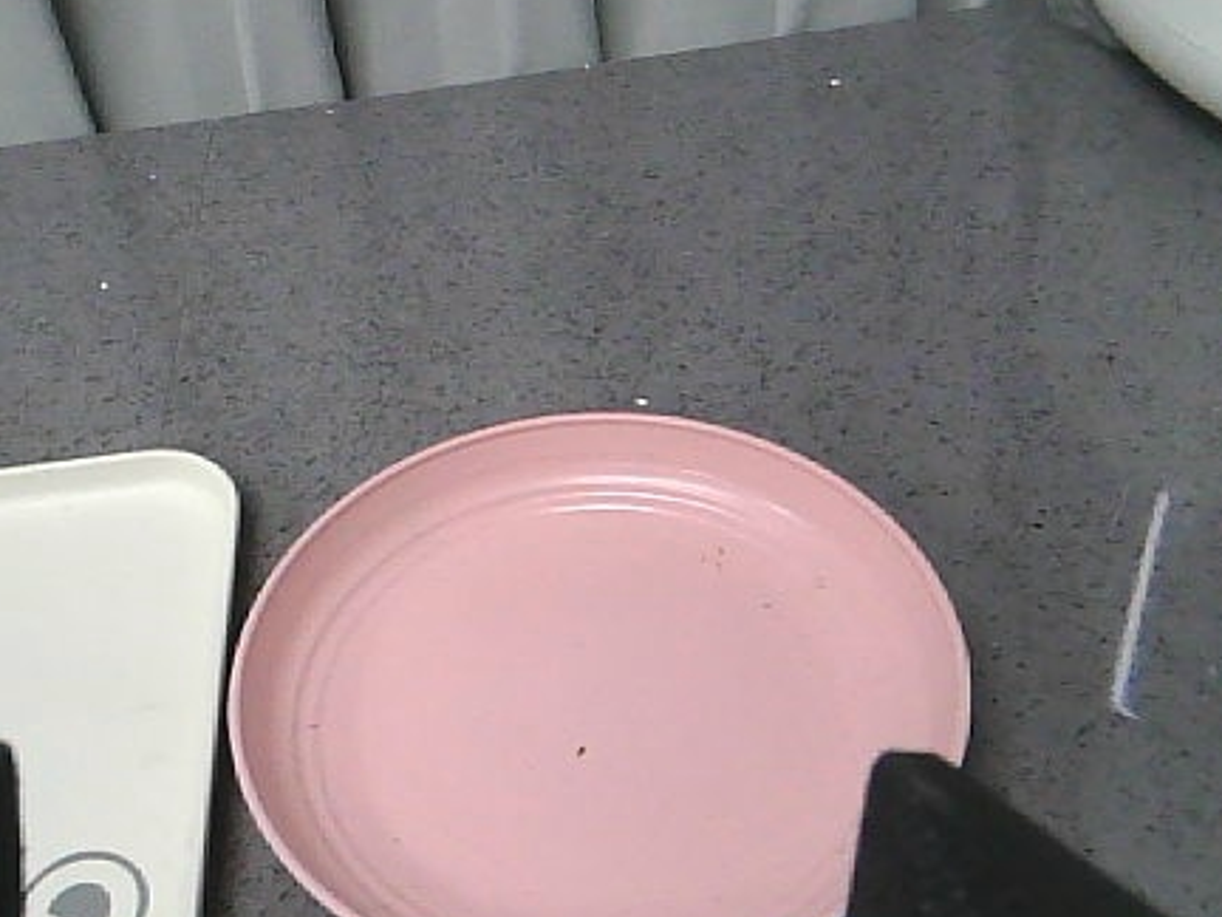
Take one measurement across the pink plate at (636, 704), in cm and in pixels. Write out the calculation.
Physical size ~ 19.6 cm
Endpoints: (230, 704), (968, 704)
Size in the image = 968 - 230 = 738 px
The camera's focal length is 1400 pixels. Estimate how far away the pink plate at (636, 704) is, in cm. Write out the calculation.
Distance = focal length * physical size / size in the image = 1400 * 19.6 / 738 = 37.2 cm
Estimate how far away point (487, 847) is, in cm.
37.0
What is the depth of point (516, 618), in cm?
42.7
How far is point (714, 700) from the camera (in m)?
0.396
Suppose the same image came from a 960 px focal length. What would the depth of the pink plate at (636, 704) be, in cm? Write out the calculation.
Distance = focal length * physical size / size in the image = 960 * 19.6 / 738 = 25.5 cm
